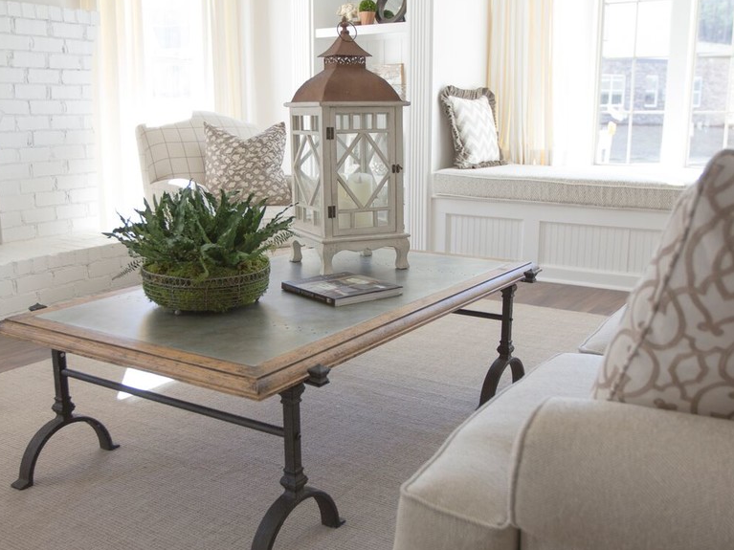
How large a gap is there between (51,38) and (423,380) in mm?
2532

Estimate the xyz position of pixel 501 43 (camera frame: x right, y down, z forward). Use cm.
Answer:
(81, -139, 493)

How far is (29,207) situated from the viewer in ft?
12.9

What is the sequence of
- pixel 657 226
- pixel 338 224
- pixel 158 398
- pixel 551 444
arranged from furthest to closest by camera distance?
pixel 657 226
pixel 338 224
pixel 158 398
pixel 551 444

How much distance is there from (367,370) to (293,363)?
1.36 meters

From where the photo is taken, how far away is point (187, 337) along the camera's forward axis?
1.78 m

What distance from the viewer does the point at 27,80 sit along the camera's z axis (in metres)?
3.83

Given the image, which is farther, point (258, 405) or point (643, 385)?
point (258, 405)

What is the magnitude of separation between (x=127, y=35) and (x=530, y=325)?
274cm

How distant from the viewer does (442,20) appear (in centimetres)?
454

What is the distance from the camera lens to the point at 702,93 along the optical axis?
4613 millimetres

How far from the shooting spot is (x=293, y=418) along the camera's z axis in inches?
66.0

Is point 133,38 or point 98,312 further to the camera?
point 133,38

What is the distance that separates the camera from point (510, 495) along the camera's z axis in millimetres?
1042

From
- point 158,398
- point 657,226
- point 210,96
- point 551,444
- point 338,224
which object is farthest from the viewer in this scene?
point 210,96

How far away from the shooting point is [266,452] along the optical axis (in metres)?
2.28

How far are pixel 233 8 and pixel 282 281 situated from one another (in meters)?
3.29

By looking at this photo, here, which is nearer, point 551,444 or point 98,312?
point 551,444

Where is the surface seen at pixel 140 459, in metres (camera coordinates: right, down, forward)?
(-0.63, 0.51, 2.22)

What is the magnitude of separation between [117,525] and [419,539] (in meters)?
1.01

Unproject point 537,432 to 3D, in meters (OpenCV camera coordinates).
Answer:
(0.21, 0.20, 1.03)

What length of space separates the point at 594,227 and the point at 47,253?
2712 millimetres

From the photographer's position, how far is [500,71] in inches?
196
